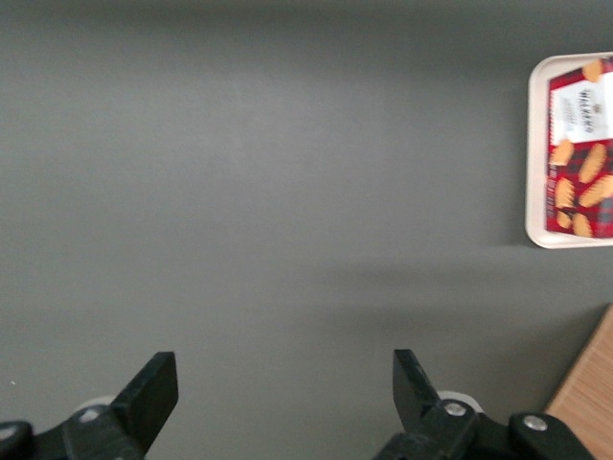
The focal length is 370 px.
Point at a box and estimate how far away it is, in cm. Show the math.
Pixel: (579, 165)
Edges: (579, 68), (579, 235)
Apparent size = 235 - 68 = 167 px
Real size ≈ 20.6 cm
Depth = focal length * real size / apparent size = 370 * 20.6 / 167 = 45.6 cm
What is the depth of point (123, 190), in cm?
55.4
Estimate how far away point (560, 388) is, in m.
0.563
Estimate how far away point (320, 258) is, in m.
0.559
